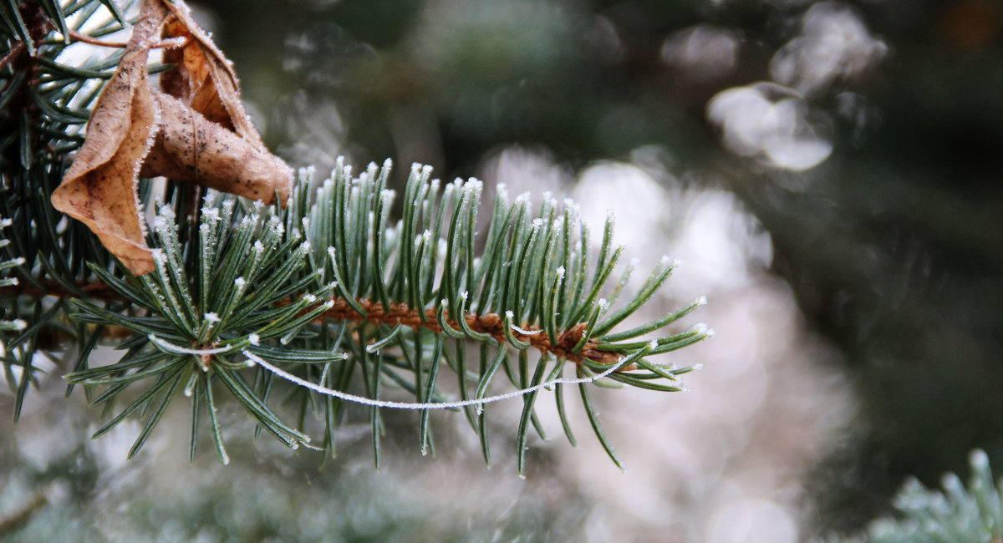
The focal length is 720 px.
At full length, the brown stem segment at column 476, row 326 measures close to 2.0 inches.
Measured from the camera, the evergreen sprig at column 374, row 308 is 4.9 inches away.
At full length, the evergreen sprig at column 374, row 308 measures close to 4.0 inches.
